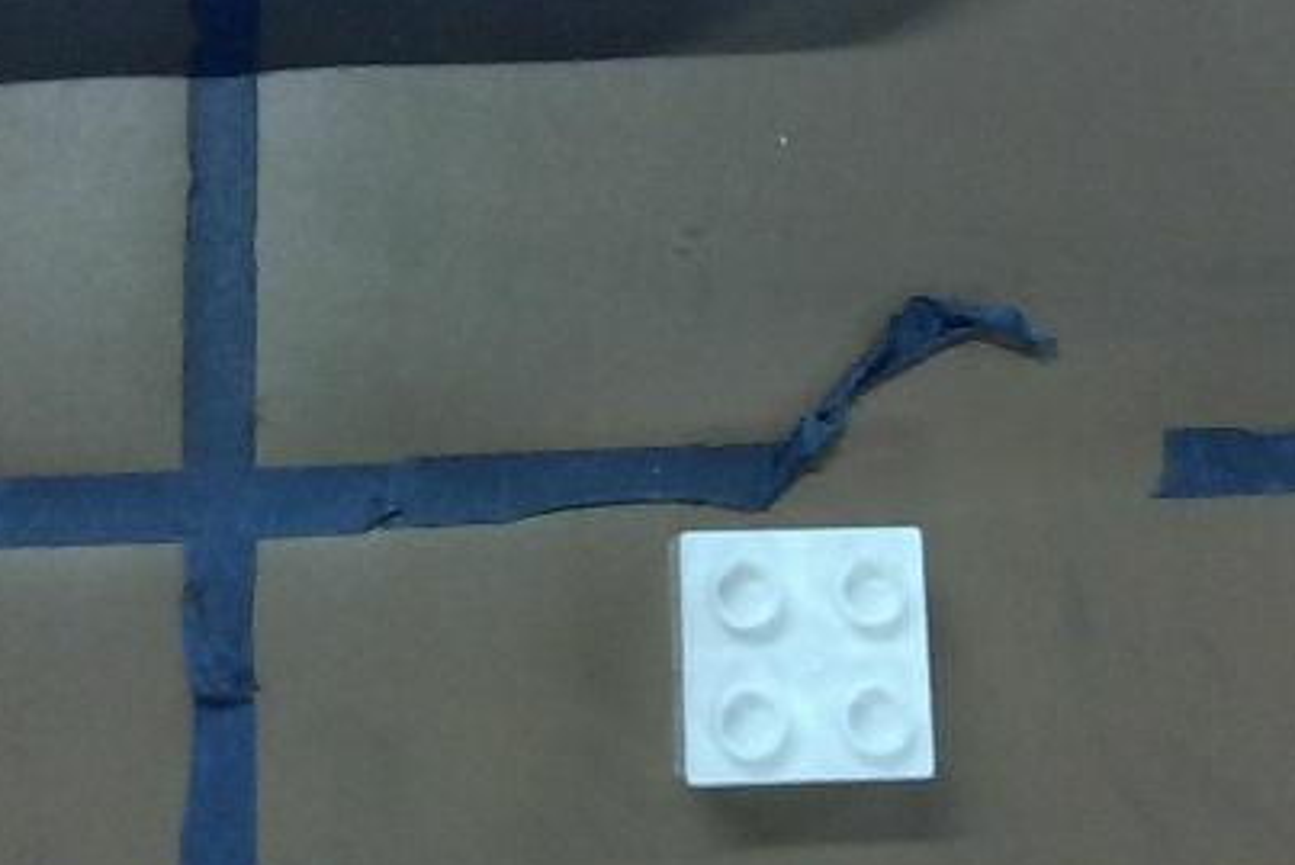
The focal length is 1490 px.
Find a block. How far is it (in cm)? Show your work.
Pixel: (798, 622)
Edges: (798, 531), (808, 781)
Size in pixels = √((808 − 798)² + (781 − 531)²) = 250 px
Physical size ≈ 3.2 cm
Depth = focal length × physical size ÷ size in pixels = 1490 × 3.2 ÷ 250 = 19.1 cm
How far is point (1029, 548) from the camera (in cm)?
21.5
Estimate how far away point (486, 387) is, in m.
0.215
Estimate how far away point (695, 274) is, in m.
0.219
